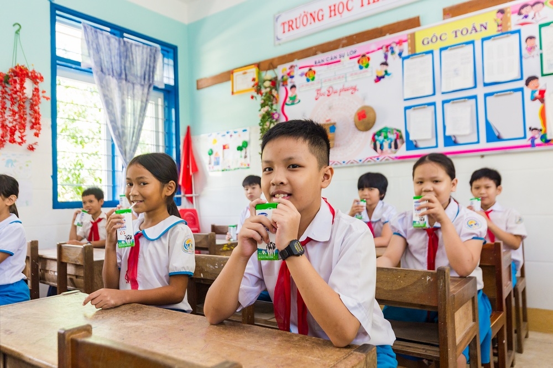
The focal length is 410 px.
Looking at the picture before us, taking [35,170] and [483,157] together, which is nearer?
[483,157]

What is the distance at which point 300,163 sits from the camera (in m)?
1.11

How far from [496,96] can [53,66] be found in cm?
420

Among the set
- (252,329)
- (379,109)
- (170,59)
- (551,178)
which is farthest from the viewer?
(170,59)

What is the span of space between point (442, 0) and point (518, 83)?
1014mm

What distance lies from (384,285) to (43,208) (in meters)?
3.77

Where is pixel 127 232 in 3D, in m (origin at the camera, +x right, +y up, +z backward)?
(-0.53, -0.17, -1.46)

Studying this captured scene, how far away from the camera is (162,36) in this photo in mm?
5324

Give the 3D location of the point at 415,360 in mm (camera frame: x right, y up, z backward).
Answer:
(530, -675, -1553)

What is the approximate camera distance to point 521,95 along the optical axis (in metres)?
3.13

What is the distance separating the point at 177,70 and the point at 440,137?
3.57 m

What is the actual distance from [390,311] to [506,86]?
7.50 ft

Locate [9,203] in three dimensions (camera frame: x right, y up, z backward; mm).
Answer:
(-1580, -116, -2400)

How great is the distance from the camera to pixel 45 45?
414 centimetres

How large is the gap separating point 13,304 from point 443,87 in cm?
337

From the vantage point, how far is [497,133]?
3225mm

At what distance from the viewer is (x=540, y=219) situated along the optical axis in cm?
307

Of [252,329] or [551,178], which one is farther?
[551,178]

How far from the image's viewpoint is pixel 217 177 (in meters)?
5.18

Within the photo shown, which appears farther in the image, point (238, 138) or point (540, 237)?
point (238, 138)

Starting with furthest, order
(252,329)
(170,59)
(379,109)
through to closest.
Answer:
(170,59) > (379,109) > (252,329)

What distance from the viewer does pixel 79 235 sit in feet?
13.1

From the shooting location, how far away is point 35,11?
13.4ft
